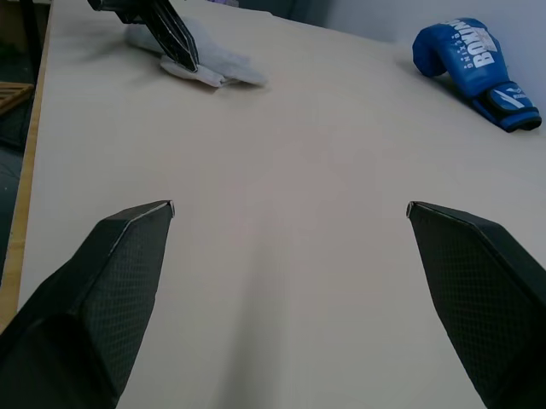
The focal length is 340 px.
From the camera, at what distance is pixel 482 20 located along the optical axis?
0.691 m

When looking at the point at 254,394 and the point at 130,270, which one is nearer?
the point at 130,270

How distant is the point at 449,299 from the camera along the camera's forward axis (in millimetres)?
79

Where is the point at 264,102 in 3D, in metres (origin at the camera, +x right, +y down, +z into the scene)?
(-0.010, -0.104, 0.352)

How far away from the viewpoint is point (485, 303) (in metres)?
0.066

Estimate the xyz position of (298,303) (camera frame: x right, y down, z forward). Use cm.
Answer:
(1.2, 5.3, 17.3)

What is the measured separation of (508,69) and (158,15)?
26.55 inches

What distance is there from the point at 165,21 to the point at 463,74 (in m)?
0.537

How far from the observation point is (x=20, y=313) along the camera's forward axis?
5.4 centimetres

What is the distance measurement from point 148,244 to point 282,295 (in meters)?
0.107

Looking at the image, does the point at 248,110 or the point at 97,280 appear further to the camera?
the point at 248,110

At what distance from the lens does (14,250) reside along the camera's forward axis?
15.6cm

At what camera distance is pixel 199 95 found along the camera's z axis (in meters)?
0.322

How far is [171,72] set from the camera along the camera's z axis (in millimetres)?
338

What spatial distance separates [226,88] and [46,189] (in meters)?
0.216

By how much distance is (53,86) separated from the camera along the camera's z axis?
26.6 cm

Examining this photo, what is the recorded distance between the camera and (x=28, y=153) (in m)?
0.205

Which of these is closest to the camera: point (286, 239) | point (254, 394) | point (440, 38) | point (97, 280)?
point (97, 280)

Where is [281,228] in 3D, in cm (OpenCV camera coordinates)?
(0.4, 1.7, 21.1)

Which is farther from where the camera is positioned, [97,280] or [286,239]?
[286,239]

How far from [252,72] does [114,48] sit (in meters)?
0.149

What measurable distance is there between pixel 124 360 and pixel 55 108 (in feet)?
0.796

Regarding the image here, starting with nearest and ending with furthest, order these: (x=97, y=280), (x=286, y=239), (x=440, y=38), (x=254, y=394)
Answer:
1. (x=97, y=280)
2. (x=254, y=394)
3. (x=286, y=239)
4. (x=440, y=38)
